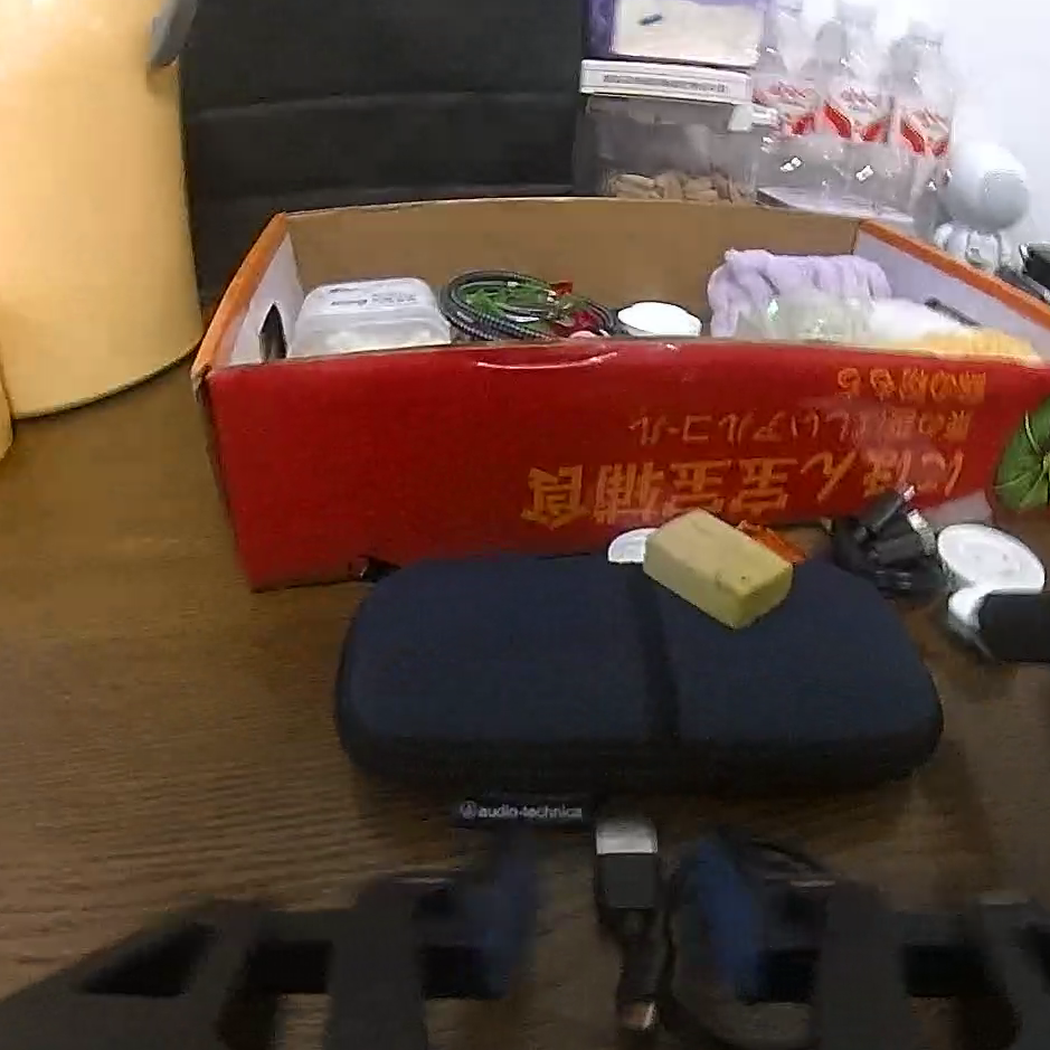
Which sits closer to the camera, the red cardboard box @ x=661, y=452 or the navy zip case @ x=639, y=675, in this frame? the navy zip case
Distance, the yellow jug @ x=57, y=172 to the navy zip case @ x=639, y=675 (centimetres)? ~33.4 centimetres
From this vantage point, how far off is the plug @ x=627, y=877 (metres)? ~0.161 metres
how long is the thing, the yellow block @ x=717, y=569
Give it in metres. ~0.034 metres
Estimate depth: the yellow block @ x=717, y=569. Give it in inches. ~7.6 inches
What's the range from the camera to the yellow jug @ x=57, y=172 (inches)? ~10.1 inches
